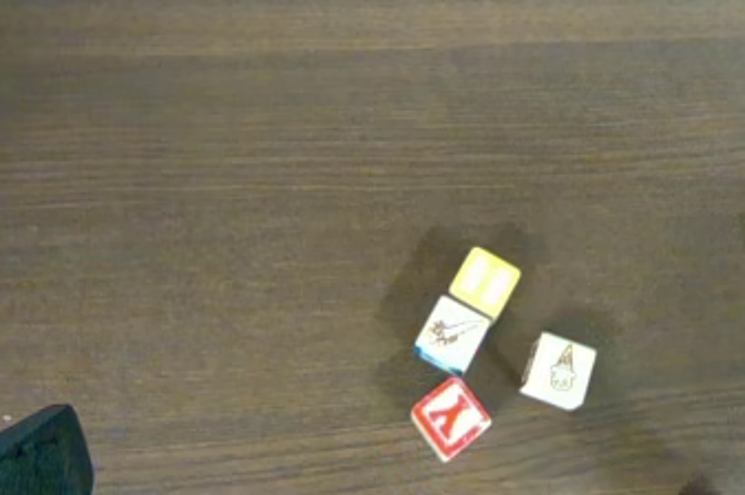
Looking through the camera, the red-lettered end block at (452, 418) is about 14.2 in away.
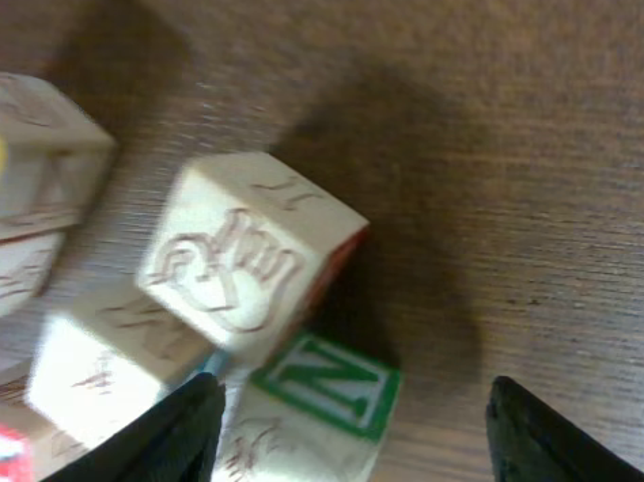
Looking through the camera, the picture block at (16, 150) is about 3.6 in away.
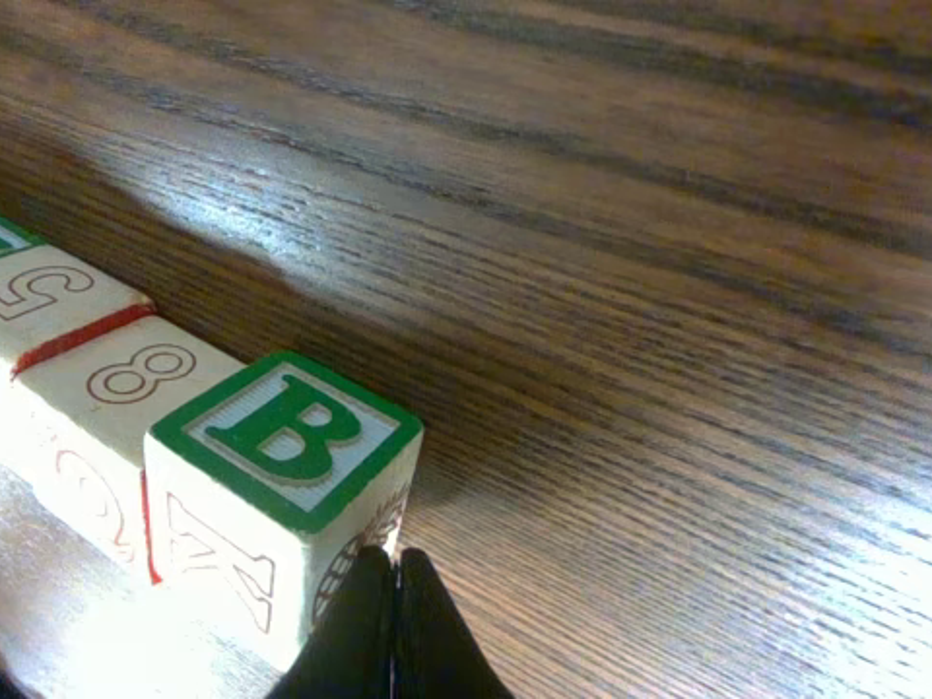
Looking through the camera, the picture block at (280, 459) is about 3.4 in away.
